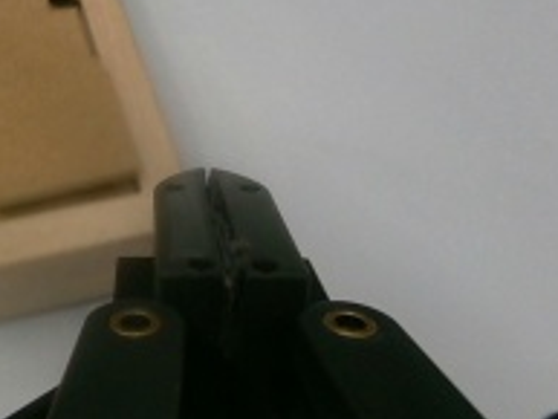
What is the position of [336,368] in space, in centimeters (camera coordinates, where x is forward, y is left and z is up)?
(6.6, -0.5, -1.6)

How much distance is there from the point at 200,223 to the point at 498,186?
0.11 m

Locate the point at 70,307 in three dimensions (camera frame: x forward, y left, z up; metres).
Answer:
(0.132, 0.045, -0.022)

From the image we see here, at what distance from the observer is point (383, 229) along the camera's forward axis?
0.16 m

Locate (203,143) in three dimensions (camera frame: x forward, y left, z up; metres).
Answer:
(0.164, 0.020, 0.017)

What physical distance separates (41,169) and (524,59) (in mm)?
152

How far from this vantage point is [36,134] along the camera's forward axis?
0.12 m

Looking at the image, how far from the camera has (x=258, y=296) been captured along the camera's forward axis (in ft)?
0.24

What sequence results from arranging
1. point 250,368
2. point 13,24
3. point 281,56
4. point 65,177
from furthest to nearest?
point 281,56
point 13,24
point 65,177
point 250,368

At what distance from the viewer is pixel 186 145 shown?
16.2 cm

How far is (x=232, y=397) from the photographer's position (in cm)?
7.6

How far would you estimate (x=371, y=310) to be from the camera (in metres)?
0.08

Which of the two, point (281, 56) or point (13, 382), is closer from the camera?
point (13, 382)

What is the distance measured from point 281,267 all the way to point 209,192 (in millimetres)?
23

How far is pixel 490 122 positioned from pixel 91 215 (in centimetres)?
12.1

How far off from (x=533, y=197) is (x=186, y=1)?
111 millimetres

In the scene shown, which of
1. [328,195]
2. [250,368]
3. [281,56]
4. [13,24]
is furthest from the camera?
[281,56]

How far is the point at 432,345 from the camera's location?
14.8 centimetres

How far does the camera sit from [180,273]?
0.07 meters

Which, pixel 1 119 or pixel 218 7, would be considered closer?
pixel 1 119

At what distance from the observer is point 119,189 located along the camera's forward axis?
121 mm

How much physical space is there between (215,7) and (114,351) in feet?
0.49
